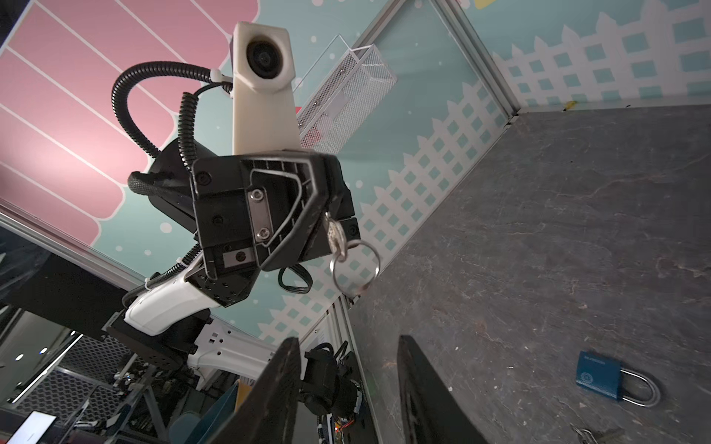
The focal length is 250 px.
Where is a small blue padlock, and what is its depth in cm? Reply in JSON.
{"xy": [601, 370], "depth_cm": 28.1}
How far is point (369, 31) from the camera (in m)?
0.58
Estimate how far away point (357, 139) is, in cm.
67.9
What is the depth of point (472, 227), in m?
0.56
